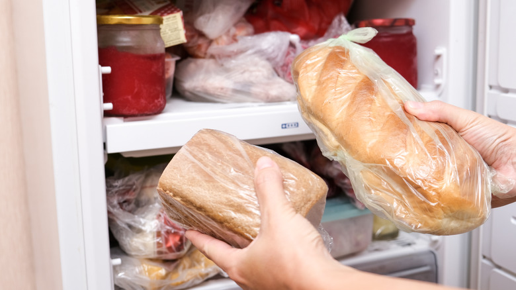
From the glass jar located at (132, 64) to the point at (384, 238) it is 0.532 m.
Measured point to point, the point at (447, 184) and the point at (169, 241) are 0.434 m apart.
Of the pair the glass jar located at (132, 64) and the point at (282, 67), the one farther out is the point at (282, 67).
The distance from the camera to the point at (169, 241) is 1.117 m.
